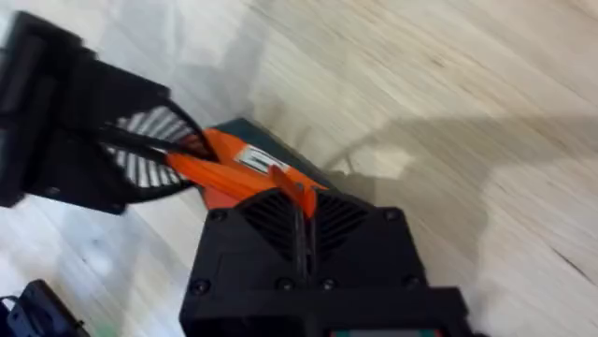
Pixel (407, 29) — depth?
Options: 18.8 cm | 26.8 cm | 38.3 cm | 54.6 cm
26.8 cm

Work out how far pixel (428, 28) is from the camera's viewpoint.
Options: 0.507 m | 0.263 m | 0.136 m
0.263 m

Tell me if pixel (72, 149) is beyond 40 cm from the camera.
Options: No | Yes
No

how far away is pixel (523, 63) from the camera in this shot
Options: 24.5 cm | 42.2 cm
24.5 cm

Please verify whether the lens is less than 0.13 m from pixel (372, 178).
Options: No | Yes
No

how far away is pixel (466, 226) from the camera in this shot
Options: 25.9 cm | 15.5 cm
25.9 cm

